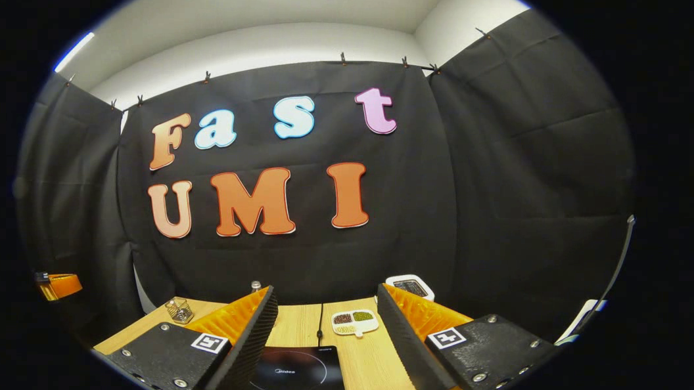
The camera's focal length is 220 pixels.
less depth (point <472, 184> vs point <251, 341>) ... point <251, 341>
estimated 3D distance, point <385, 180> to point <251, 341> ... 866 mm
measured depth of point <459, 96> ... 851 mm
range to point <465, 205> ... 874 mm
point <385, 180> z distance from camera ... 898 mm
